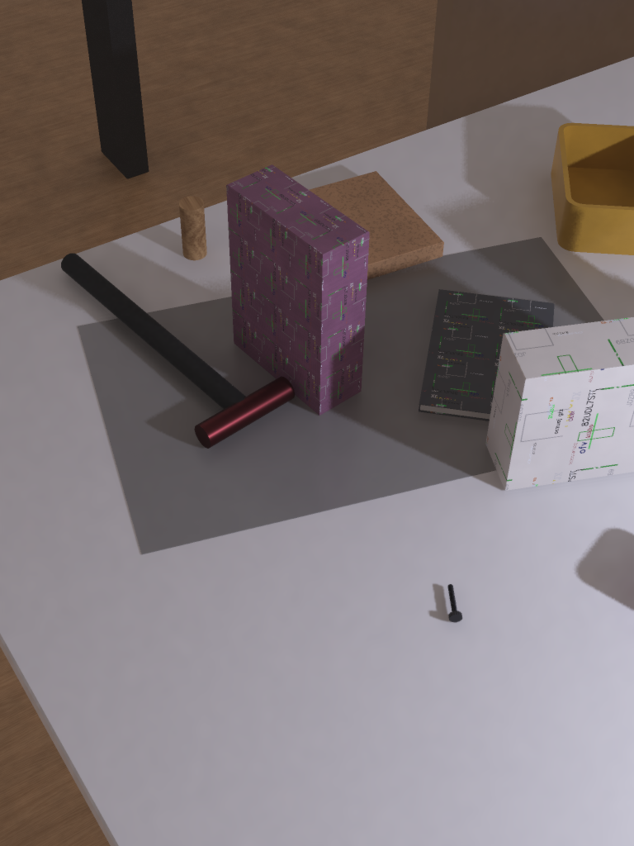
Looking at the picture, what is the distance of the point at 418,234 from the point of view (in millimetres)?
1437

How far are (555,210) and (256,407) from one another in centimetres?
52.1

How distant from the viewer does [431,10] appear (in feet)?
11.12

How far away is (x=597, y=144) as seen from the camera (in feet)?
5.09

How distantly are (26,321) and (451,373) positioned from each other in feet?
1.57

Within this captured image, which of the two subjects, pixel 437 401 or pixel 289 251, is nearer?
pixel 289 251

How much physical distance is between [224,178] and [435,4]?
104.1 cm

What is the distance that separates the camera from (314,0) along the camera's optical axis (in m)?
3.42

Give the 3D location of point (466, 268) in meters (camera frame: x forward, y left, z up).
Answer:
(1.429, -0.178, 0.183)

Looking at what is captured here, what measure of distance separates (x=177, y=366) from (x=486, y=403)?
32.7 cm

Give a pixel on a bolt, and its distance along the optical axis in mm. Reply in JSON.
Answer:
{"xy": [454, 613], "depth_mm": 1062}

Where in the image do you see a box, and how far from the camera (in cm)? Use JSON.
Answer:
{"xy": [298, 286], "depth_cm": 116.3}

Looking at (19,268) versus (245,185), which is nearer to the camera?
(245,185)

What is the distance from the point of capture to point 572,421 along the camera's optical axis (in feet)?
3.70

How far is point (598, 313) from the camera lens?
1.37 metres

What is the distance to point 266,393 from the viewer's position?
1235 mm

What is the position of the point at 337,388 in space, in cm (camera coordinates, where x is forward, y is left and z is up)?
(124.2, -2.1, 3.5)

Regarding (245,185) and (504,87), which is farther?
(504,87)

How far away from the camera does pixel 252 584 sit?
109.6 centimetres
